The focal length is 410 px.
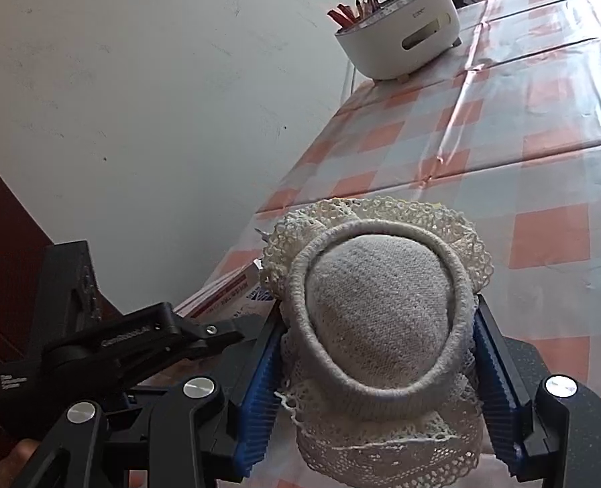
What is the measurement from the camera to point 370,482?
0.286ft

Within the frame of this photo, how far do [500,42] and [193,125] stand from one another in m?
0.558

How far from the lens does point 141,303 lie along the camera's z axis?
65.8cm

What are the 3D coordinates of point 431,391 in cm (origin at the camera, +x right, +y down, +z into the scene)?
(2.8, 3.3, 8.4)

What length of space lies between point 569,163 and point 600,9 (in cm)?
40.2

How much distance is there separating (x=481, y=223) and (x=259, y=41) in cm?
74.9

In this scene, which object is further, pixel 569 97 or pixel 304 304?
pixel 569 97

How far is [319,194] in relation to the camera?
492mm

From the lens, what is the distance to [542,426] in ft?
0.201

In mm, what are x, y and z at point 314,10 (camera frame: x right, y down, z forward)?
(17, -619, 978)

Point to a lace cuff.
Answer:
[382,339]

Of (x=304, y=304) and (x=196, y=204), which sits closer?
(x=304, y=304)

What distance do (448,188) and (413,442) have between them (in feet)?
0.987

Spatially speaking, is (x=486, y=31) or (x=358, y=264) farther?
(x=486, y=31)

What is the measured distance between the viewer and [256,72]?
84.7 cm

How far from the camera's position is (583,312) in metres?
0.188

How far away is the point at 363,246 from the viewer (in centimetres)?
10.0

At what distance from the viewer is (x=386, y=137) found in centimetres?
50.3
